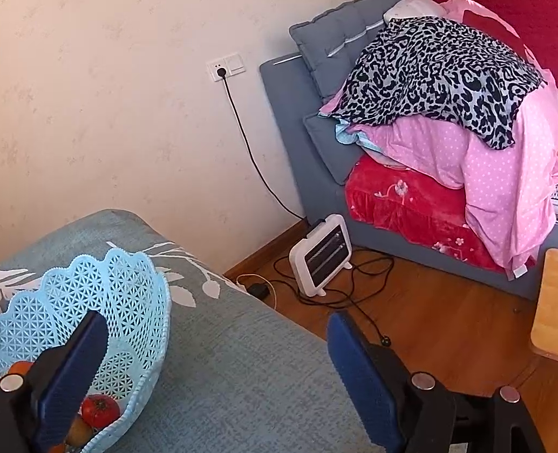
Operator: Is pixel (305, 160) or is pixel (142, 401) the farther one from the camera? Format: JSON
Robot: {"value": "pixel (305, 160)"}
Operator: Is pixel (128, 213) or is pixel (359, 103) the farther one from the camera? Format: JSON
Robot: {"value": "pixel (359, 103)"}
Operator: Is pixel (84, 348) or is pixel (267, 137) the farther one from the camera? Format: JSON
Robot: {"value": "pixel (267, 137)"}
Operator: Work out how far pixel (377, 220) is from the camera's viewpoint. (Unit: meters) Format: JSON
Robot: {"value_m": 1.32}
